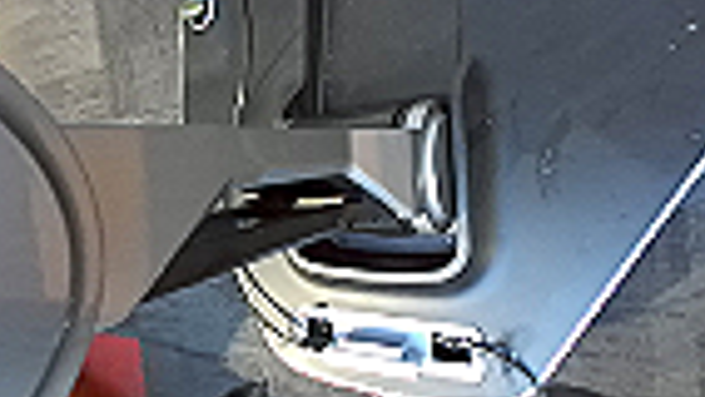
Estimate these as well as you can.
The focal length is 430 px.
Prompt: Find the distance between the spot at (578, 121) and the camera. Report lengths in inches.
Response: Approximately 16.3 in.

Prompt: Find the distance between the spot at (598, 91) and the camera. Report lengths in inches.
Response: Approximately 16.0 in.

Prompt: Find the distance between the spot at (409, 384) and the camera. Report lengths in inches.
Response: Approximately 19.1 in.

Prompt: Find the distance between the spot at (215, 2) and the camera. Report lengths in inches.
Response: Approximately 24.3 in.

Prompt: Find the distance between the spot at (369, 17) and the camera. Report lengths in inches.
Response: Approximately 22.2 in.

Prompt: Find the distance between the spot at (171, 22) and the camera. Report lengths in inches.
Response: Approximately 39.5 in.

